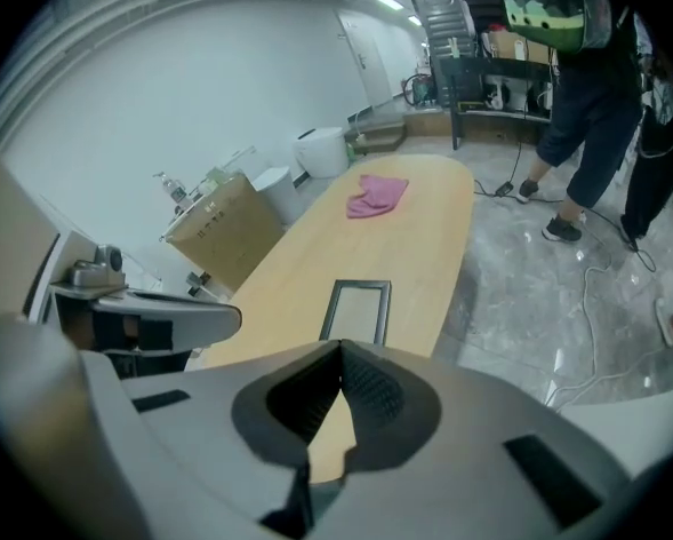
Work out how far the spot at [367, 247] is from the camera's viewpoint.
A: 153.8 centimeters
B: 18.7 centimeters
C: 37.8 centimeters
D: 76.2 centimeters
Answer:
C: 37.8 centimeters
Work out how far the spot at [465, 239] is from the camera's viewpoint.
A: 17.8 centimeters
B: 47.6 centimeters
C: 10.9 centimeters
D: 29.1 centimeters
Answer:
D: 29.1 centimeters
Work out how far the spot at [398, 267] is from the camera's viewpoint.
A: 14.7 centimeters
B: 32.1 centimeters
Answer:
B: 32.1 centimeters
